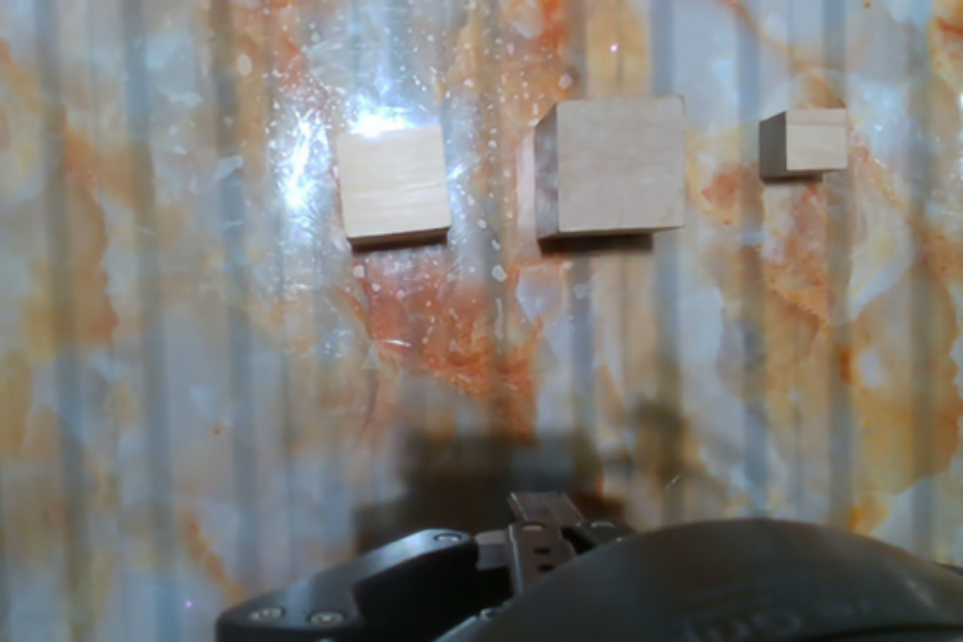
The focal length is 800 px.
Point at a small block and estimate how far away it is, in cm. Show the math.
Location: (389, 163)
Endpoints: (388, 132), (399, 242)
Span in pixels = √((399 - 388)² + (242 - 132)²) = 111 px
True span ≈ 5.1 cm
Distance = focal length × true span / span in pixels = 800 × 5.1 / 111 = 36.8 cm
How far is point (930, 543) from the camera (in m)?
0.435
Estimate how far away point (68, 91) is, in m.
0.418
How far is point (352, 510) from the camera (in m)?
0.431
